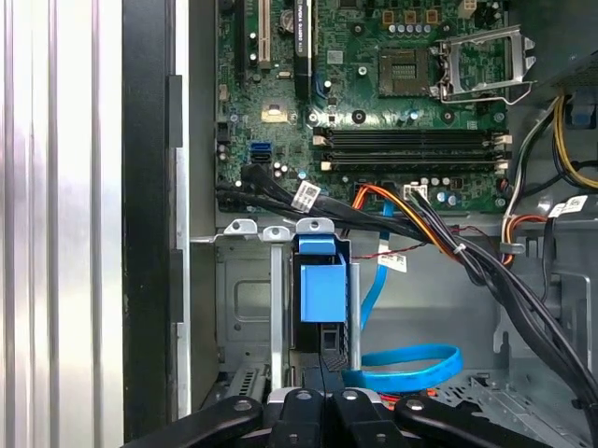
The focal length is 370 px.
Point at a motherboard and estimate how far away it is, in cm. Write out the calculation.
Pixel: (331, 102)
Edge pixels: (218, 106), (505, 106)
Size in the image = 505 - 218 = 287 px
Physical size ≈ 24.2 cm
Depth = focal length · physical size / size in the image = 370 · 24.2 / 287 = 31.2 cm
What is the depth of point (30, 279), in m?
0.333
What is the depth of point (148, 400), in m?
0.155
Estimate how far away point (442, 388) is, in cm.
31.2
